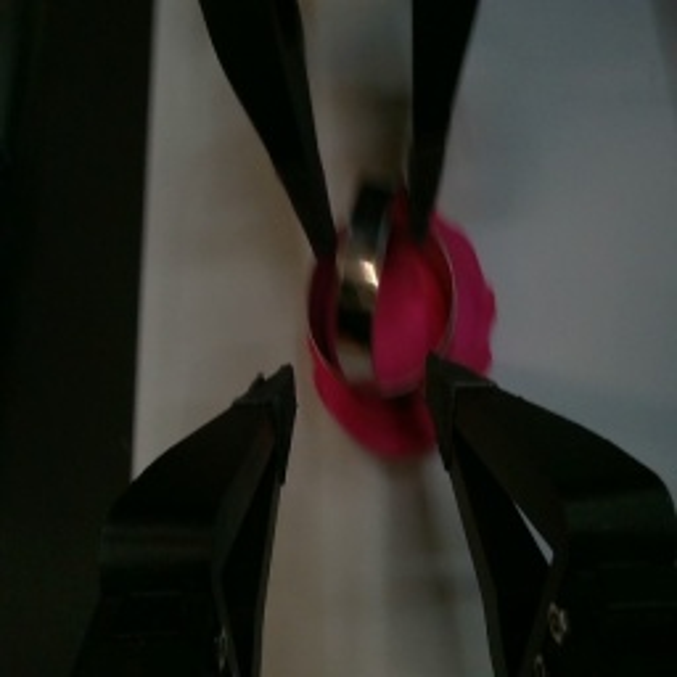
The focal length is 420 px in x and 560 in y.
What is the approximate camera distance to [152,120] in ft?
0.660

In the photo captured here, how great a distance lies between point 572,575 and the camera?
7.1cm

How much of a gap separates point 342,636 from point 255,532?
0.073m

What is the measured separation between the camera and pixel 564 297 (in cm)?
16.3

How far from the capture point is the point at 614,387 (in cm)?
15.7

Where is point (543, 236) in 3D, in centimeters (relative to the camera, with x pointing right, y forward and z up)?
(8.3, 16.7, 3.1)

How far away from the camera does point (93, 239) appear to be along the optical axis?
0.649ft

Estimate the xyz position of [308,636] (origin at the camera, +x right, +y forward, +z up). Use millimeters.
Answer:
(-12, 162, -88)

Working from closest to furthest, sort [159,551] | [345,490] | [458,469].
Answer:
[159,551] < [458,469] < [345,490]

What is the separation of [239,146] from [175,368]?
0.082 metres

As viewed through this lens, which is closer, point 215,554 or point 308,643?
point 215,554

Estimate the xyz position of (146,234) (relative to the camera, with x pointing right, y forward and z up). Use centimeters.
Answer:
(-9.0, 19.4, 3.7)

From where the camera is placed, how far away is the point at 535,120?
17.3 centimetres

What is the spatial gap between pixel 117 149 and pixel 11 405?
104mm

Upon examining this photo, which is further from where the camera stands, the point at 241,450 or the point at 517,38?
the point at 517,38

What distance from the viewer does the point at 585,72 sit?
0.567 feet

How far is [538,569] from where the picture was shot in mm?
103

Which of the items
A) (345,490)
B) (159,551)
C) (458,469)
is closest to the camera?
(159,551)

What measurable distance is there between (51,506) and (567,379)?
0.224 metres

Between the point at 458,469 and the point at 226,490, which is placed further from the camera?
the point at 458,469

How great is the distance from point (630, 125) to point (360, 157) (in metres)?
0.111

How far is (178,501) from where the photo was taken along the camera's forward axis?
0.248 feet

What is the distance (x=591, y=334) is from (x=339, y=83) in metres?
0.134
